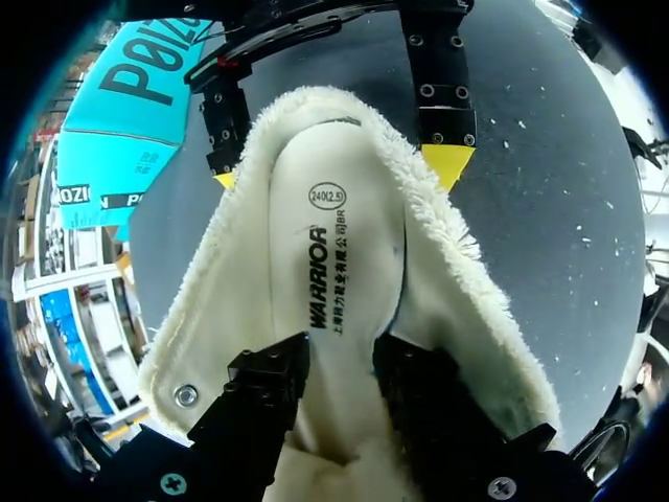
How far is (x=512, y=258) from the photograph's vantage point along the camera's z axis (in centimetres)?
8.8

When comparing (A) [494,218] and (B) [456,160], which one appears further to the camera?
(A) [494,218]

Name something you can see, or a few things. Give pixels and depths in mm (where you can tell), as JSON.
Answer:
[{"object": "shoe", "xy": [464, 289]}, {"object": "white insole", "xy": [332, 261], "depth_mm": 99}]

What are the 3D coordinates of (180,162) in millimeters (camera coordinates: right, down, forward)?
(-170, -100, 172)

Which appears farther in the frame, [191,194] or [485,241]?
[191,194]

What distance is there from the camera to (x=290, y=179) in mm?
97

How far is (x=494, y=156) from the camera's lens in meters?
0.084

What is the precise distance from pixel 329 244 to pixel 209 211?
12.4cm

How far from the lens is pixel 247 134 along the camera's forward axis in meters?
0.083

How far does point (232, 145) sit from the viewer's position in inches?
3.15

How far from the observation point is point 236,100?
0.235 feet

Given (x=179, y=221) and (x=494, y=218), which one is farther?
(x=179, y=221)

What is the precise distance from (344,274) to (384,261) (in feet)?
0.062

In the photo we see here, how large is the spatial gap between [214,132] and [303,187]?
0.052 meters

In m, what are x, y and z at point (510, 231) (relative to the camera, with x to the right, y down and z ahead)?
(0.086, -0.013, 0.087)

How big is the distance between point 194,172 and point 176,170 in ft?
0.150

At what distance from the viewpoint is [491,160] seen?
85mm

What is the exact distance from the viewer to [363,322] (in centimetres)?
10.0
